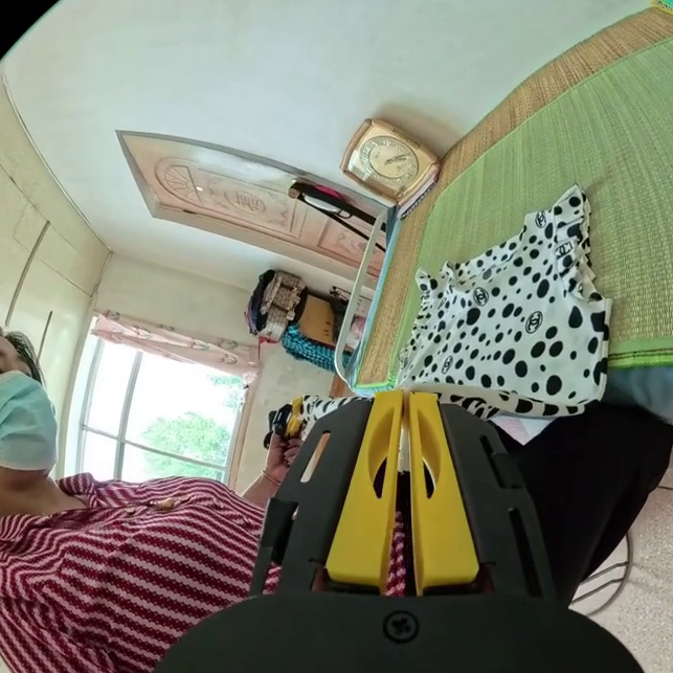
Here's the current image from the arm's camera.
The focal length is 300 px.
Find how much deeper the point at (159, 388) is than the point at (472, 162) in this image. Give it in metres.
2.382 m

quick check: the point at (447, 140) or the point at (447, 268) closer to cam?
the point at (447, 268)

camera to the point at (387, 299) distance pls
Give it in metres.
1.249 m

